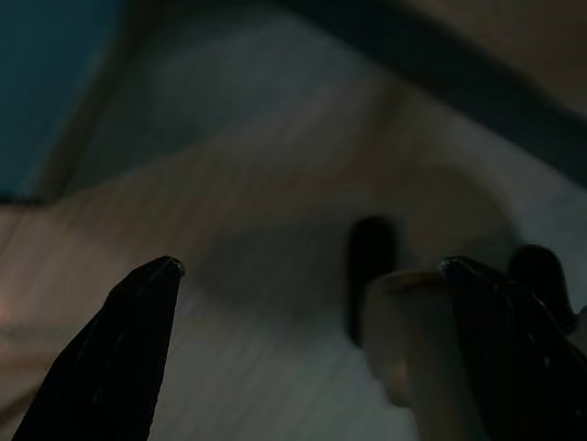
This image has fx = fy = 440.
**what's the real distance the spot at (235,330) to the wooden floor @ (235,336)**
~0.8 cm

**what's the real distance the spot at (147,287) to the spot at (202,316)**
~55.0 cm

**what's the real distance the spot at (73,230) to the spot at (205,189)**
~19.9 cm

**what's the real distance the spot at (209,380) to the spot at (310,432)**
~16.2 cm

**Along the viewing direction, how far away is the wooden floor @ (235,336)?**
~61.8 cm

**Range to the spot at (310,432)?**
~62.5 cm

